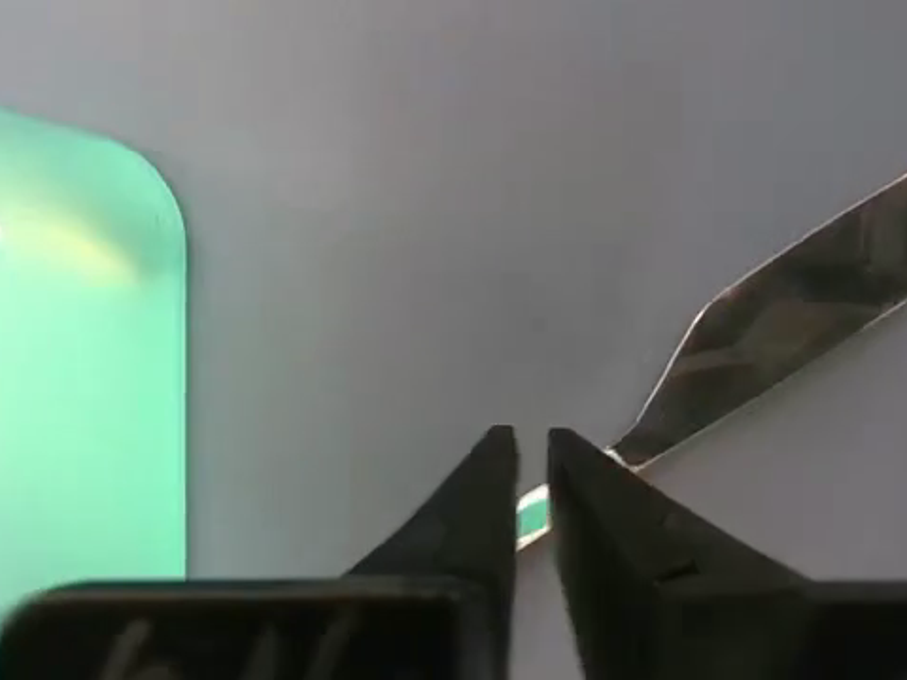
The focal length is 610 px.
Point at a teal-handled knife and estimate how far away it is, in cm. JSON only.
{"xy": [849, 255], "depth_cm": 9.5}
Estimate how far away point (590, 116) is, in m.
0.099
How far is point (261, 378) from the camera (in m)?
0.138
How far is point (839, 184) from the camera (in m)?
0.091
